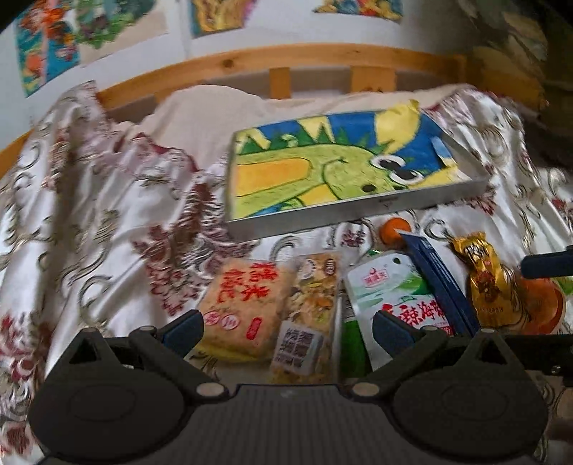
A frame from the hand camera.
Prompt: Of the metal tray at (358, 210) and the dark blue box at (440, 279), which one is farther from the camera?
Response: Probably the metal tray.

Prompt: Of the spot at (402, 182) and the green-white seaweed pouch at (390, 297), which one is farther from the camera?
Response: Probably the spot at (402, 182).

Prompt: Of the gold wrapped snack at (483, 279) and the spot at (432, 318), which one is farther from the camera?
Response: Probably the gold wrapped snack at (483, 279).

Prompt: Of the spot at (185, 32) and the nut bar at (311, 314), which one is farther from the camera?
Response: Probably the spot at (185, 32).

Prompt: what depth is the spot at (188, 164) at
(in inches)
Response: It's 16.3 in away.

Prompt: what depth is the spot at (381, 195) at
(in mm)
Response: Approximately 277 mm.

